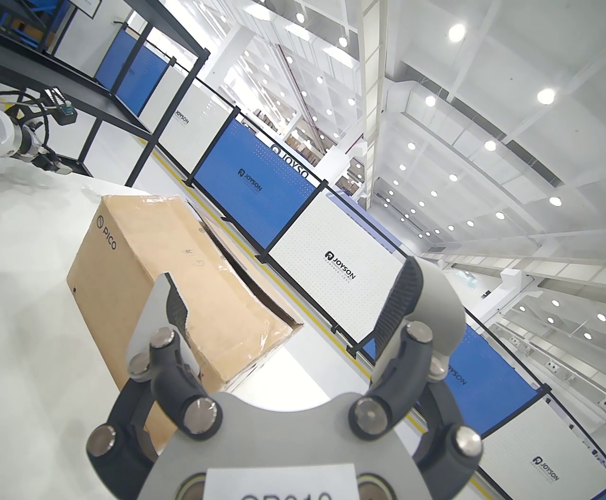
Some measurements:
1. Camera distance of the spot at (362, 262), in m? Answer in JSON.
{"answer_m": 2.39}
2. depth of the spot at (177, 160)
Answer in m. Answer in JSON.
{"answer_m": 2.99}
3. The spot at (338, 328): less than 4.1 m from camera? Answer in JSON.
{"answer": true}
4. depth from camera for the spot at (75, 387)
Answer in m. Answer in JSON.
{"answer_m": 0.27}
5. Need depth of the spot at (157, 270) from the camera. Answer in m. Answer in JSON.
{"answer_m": 0.28}
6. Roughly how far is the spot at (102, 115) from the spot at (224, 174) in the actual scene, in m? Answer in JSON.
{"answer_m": 2.28}
